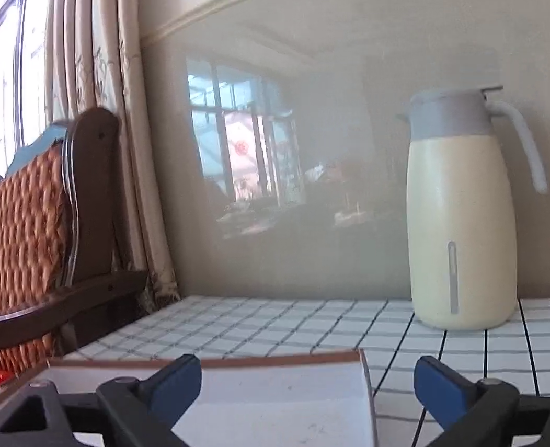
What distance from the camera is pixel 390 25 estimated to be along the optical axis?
0.52 meters

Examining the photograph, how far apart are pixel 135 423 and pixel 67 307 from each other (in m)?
0.58

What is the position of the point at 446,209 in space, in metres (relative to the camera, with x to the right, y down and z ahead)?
(0.179, -0.018, 0.383)

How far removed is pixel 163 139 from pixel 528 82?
25.86 inches

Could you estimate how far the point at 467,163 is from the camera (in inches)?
14.63

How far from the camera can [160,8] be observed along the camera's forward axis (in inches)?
29.51

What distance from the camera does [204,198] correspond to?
72.5 centimetres

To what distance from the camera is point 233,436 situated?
266 mm

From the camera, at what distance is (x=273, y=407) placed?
29.8 centimetres

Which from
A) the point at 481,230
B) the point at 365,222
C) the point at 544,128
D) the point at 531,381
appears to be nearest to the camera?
the point at 531,381

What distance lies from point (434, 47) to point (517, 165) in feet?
0.67

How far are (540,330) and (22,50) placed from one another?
6.246 ft

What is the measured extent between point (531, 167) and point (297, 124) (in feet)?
1.20

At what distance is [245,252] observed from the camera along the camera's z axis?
0.69m

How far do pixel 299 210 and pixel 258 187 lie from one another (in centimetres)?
8.5

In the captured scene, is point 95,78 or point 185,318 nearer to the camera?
point 185,318

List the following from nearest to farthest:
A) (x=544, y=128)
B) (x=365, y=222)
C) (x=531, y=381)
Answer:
(x=531, y=381) → (x=544, y=128) → (x=365, y=222)

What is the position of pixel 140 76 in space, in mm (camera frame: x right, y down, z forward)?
(-277, -307, 731)

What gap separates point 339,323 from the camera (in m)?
0.48

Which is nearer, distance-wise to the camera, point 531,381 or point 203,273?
point 531,381

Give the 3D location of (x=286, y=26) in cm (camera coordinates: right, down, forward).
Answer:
(1.3, -33.3, 59.9)

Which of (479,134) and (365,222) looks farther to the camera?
(365,222)

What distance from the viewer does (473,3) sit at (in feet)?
1.46
